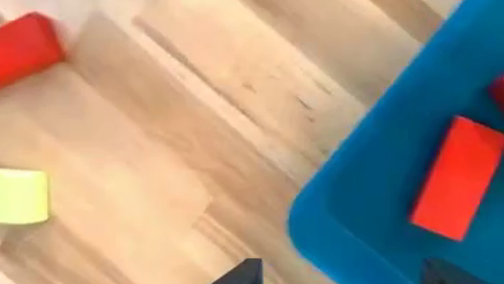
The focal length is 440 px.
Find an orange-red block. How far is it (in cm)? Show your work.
Pixel: (474, 144)
Opposite edges: (435, 231), (482, 126)
Apparent span = sqrt((482 - 435)^2 + (231 - 126)^2) = 115 px
Actual span ≈ 5.9 cm
Distance = focal length * actual span / apparent span = 440 * 5.9 / 115 = 22.6 cm
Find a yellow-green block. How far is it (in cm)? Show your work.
Pixel: (15, 187)
Opposite edges: (15, 169), (15, 223)
Apparent span = 223 - 169 = 54 px
Actual span ≈ 3.1 cm
Distance = focal length * actual span / apparent span = 440 * 3.1 / 54 = 25.3 cm
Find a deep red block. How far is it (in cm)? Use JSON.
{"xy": [18, 49], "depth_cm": 23.8}
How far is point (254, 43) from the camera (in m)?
0.244
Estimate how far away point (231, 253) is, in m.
0.265
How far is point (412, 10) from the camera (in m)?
0.234
